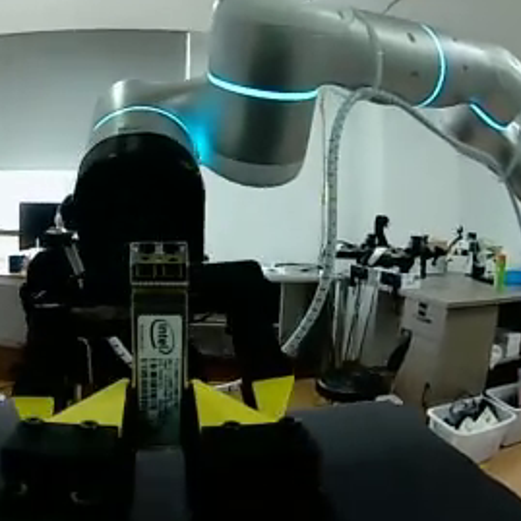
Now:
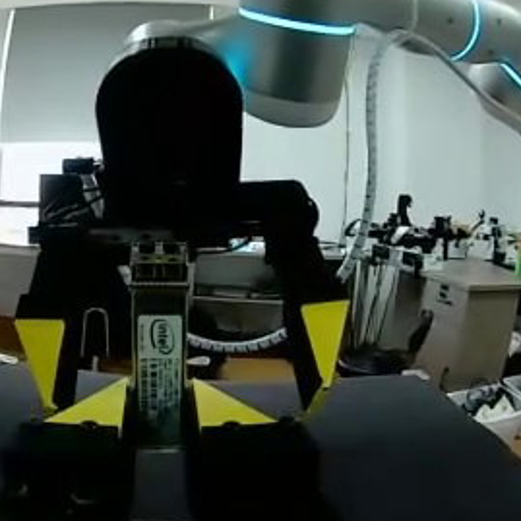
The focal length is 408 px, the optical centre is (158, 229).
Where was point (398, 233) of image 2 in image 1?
[375, 254]
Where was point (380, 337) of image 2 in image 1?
[361, 355]
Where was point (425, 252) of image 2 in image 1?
[402, 272]
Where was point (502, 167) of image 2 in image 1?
[479, 183]
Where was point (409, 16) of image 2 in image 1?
[374, 73]
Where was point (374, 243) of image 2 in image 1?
[352, 263]
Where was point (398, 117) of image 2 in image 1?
[373, 138]
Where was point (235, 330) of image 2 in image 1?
[217, 353]
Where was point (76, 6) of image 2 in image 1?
[54, 34]
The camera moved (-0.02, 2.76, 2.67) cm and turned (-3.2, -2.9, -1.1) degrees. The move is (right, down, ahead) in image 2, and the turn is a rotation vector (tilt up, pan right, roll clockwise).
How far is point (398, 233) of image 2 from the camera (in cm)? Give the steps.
Match in image 1: (375, 254)
Lens distortion: too large to triangulate
Depth by eye ≈ 184.7 cm
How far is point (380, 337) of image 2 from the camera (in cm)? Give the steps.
Match in image 1: (361, 355)
Lens distortion: too large to triangulate
Depth by eye ≈ 210.8 cm
